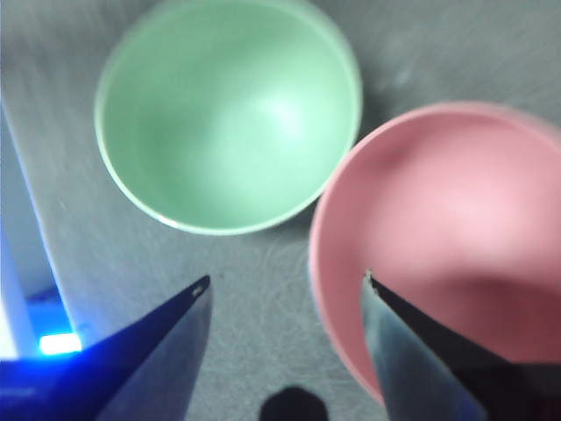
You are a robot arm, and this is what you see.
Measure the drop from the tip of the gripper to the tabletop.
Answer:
The tips are 5.4 inches up.
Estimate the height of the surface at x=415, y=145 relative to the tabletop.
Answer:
It's 2.7 inches up.
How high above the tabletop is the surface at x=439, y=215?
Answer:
Its height is 0.7 inches.
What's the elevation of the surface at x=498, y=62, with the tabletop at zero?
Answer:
Its height is 0.0 inches.
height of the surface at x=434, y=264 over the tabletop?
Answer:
Its height is 0.7 inches.
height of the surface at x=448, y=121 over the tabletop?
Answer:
It's 3.5 inches up.
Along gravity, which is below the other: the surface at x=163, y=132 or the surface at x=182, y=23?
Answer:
The surface at x=163, y=132 is lower.
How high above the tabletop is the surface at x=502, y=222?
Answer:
Its height is 1.3 inches.
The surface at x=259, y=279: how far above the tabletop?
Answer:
Its height is 0.0 inches.
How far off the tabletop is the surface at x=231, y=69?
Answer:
Its height is 0.6 inches.
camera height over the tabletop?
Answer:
The camera is at 10.8 inches.
